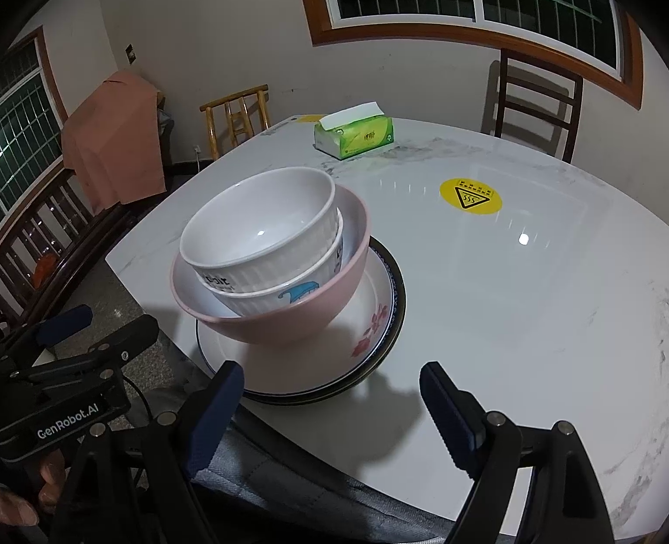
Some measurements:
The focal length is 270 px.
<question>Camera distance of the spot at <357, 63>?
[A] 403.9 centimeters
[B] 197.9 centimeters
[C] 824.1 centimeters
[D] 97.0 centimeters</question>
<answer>D</answer>
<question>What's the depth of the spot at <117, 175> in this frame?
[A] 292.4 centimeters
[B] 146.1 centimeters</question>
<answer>B</answer>
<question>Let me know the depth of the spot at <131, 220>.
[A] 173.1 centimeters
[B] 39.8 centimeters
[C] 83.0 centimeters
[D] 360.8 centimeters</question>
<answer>A</answer>
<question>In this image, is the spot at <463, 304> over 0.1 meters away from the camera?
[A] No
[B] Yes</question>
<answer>B</answer>
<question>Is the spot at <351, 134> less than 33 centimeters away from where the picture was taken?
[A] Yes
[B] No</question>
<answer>B</answer>
